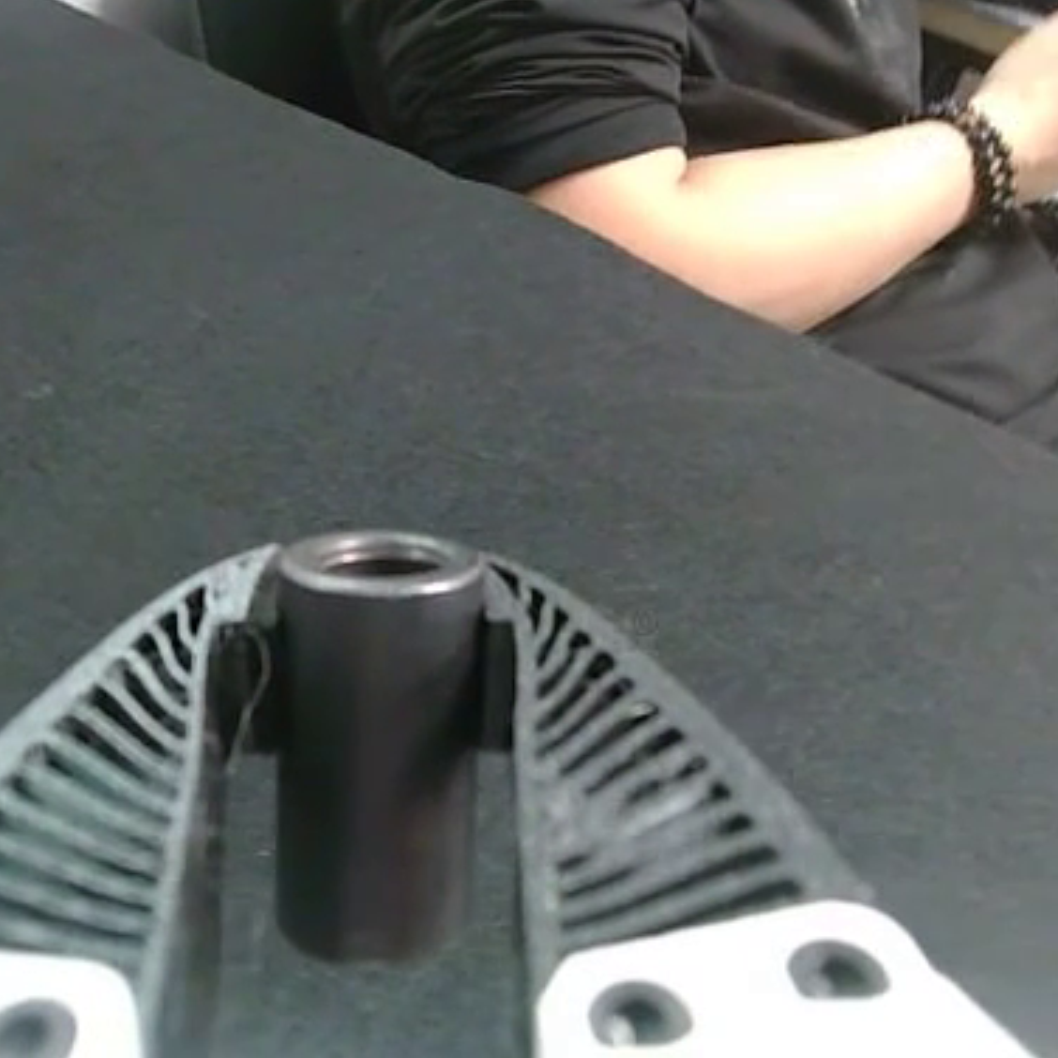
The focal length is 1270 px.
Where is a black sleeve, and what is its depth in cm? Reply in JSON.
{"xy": [381, 780], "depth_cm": 12.3}
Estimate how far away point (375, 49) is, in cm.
54.5
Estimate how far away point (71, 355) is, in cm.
33.6
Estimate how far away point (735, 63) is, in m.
0.623
